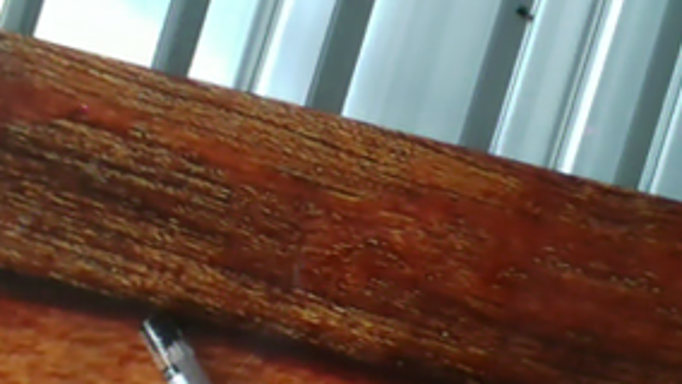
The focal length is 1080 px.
How distant is the point at x=116, y=325 from the point at x=306, y=22, in centimeters?
Answer:
8.9
Distance from the point at x=169, y=44 to the point at x=644, y=193, in centimeters?
Answer:
12.4
How far does the camera sit from the point at x=116, y=325, in centimeters?
Answer:
26.6
Camera distance of the point at x=166, y=243, in centimeters?
Answer:
26.8
Let me know the depth of the point at x=205, y=315. Answer in centimeters.
Answer:
26.6
Estimate depth: the point at x=169, y=44. Answer in centimeters.
Answer:
27.4
The point at x=306, y=22 is how far from the camera, in centimeters?
Answer:
27.5
